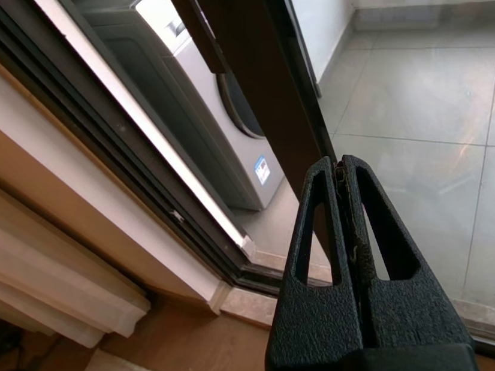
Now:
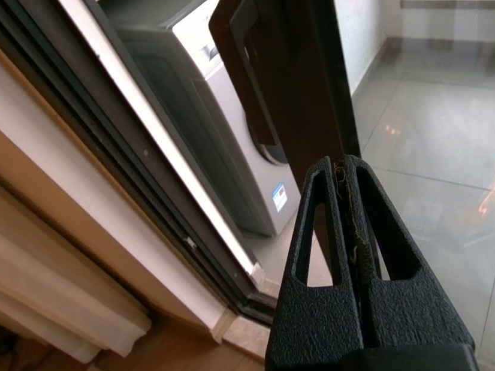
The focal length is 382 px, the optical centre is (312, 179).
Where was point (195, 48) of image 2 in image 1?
[160, 25]
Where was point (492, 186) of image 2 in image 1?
[466, 140]
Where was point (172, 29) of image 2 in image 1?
[136, 7]
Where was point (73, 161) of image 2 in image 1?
[53, 141]
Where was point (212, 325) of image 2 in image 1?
[209, 297]
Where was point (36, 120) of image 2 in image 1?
[12, 102]
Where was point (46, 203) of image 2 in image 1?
[33, 189]
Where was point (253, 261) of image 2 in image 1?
[242, 234]
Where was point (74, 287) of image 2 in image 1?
[71, 272]
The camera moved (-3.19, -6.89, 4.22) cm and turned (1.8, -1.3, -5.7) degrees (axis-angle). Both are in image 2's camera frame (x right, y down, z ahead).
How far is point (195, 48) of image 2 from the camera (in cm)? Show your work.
Match in image 1: (160, 25)
Lens distortion: small
Without the rotation = (160, 25) rotated by (-1.8, 1.3, 5.7) degrees = (187, 26)
Disparity in y = 26 - 48 = -22 px
Pixels from centre = 26 - 179 = -153 px
Depth = (focal length × move down - pixels from centre × move ahead) / disparity = (382 × (-6.89) - (-153) × 4.22) / (-22) = (-2631.98 - (-645.66)) / (-22) = -1986.32 / (-22) = 90.3 cm
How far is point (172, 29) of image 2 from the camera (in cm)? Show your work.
Match in image 1: (136, 7)
Lens distortion: small
Without the rotation = (136, 7) rotated by (-1.8, 1.3, 5.7) degrees = (166, 7)
Disparity in y = 7 - 29 = -22 px
Pixels from centre = 7 - 179 = -172 px
Depth = (focal length × move down - pixels from centre × move ahead) / disparity = (382 × (-6.89) - (-172) × 4.22) / (-22) = (-2631.98 - (-725.84)) / (-22) = -1906.14 / (-22) = 86.6 cm
